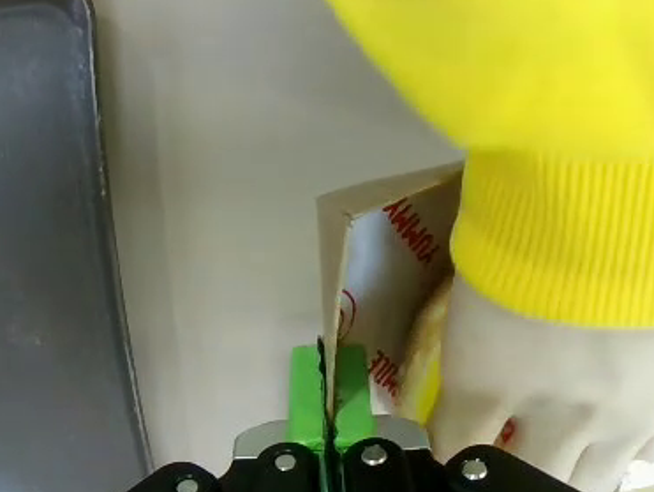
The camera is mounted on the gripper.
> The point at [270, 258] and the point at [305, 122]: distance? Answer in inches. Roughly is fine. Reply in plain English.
Somewhere around 3 in.
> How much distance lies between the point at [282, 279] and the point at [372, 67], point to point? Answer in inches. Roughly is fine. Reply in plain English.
roughly 5 in
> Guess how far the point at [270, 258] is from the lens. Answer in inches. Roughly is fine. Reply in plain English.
I'd say 13 in.
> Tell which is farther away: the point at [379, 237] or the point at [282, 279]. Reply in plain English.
The point at [282, 279].
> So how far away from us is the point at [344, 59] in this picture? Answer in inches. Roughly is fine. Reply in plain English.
I'd estimate 11 in.
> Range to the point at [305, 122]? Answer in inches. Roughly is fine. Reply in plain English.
12 in from the camera.
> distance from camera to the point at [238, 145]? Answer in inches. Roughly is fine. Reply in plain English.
Close to 12 in.
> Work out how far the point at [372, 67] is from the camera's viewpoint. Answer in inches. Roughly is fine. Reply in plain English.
Roughly 11 in from the viewpoint.
